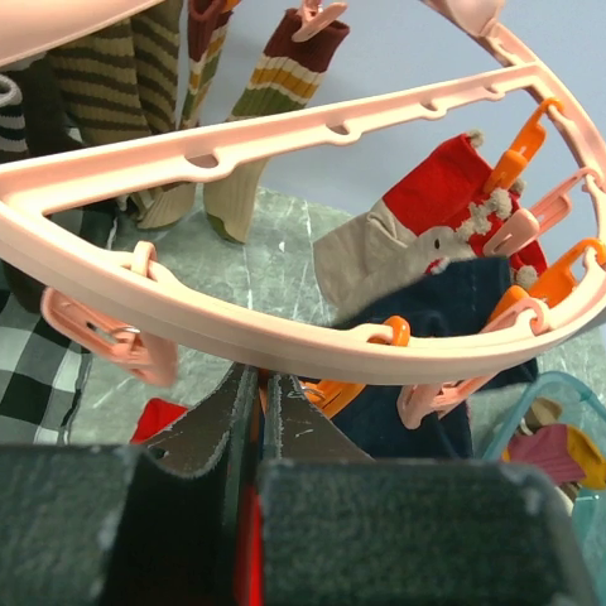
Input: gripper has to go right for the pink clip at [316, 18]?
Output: yes
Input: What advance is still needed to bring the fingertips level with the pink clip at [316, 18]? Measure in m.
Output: 0.310
